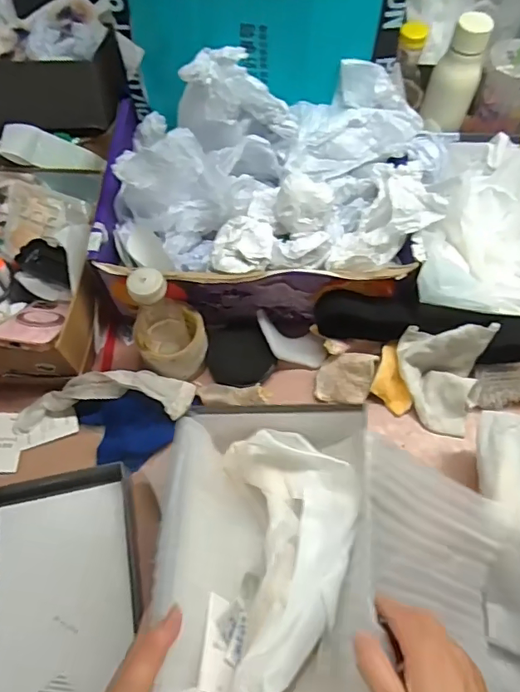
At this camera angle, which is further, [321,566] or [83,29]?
[83,29]

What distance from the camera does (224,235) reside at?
24.59 inches

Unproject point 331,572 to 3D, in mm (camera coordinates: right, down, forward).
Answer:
(58, 184, 417)

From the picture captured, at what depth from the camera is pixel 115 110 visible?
74.6 cm

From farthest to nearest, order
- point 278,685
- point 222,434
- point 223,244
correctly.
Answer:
point 223,244
point 222,434
point 278,685

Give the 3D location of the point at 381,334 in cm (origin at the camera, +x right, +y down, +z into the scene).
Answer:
(15.9, -1.5, 66.8)

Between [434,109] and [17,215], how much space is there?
63.8cm

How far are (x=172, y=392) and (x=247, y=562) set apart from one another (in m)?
0.236

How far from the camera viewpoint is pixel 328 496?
0.445 metres

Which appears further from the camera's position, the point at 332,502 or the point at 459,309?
the point at 459,309

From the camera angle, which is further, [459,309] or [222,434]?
[459,309]

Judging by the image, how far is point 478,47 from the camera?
0.677 meters

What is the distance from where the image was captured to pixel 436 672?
13.38 inches

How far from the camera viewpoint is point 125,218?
0.686m

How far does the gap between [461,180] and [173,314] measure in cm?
37.8

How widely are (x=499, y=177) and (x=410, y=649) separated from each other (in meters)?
0.582

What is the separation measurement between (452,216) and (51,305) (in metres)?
0.534

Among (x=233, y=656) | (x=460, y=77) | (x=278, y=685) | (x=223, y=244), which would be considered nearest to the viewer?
(x=278, y=685)

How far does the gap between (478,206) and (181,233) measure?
0.388m

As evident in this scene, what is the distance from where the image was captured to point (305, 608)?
1.291ft

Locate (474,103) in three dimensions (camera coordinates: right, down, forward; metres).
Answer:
(0.326, -0.369, 0.777)

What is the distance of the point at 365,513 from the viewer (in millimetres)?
427

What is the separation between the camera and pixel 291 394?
672 millimetres
